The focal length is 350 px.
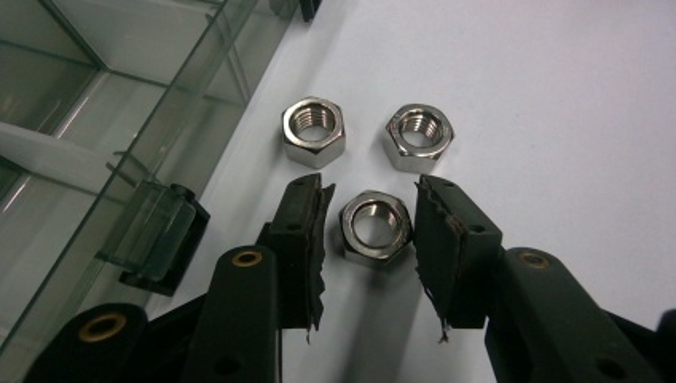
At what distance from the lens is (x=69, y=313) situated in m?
0.07

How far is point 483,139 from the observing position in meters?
0.13

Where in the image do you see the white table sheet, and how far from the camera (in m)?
(558, 102), 0.134 m

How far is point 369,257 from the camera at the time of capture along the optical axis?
10.1cm

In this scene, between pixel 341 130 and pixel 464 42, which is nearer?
pixel 341 130

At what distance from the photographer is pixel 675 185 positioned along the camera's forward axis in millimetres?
120

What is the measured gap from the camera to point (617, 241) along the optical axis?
0.369 ft

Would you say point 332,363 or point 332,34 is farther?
point 332,34

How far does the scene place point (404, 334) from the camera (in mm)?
101

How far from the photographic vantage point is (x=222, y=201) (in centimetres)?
11.7

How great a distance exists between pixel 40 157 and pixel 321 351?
0.10 metres

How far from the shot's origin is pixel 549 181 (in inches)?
4.76

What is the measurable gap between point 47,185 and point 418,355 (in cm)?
13.4

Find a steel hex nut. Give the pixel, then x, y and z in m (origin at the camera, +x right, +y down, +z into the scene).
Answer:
(377, 229), at (0.013, 0.012, 0.114)

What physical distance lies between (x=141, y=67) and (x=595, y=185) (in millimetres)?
170

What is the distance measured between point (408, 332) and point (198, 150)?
0.275 feet

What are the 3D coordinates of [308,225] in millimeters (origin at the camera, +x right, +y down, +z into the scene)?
(-6, 7, 74)

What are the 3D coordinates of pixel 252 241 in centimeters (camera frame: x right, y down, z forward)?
(-2.8, 1.6, 11.2)

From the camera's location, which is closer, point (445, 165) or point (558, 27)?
point (445, 165)

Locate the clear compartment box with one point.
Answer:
[120,150]
